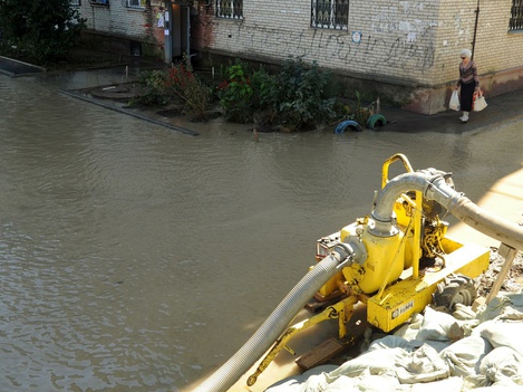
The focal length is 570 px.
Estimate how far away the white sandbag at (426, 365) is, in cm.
376.2
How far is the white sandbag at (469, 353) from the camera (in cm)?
378.1
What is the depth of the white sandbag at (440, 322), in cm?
437.1
